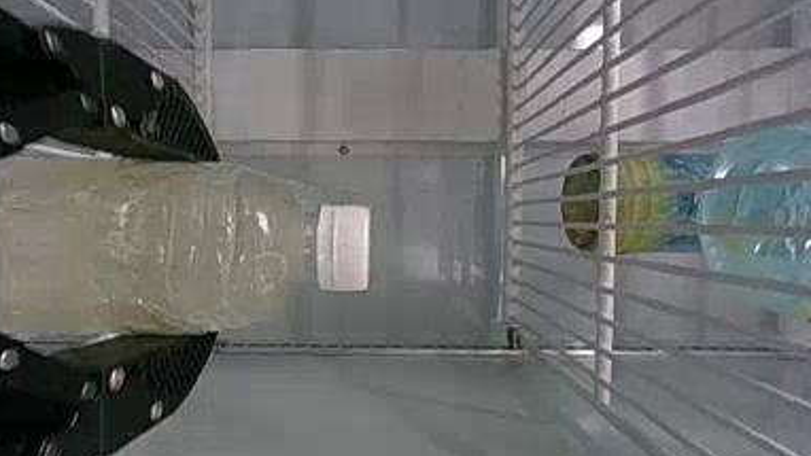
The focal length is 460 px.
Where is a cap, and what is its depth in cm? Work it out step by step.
Position in the image: (342, 225)
Endpoints: (342, 206), (342, 291)
Size in pixels = 291 - 206 = 85 px
Real size ≈ 2.9 cm
Distance from the camera = focal length × real size / size in pixels = 460 × 2.9 / 85 = 15.7 cm
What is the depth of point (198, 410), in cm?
28.9
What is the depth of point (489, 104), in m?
0.42
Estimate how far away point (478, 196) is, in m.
0.45
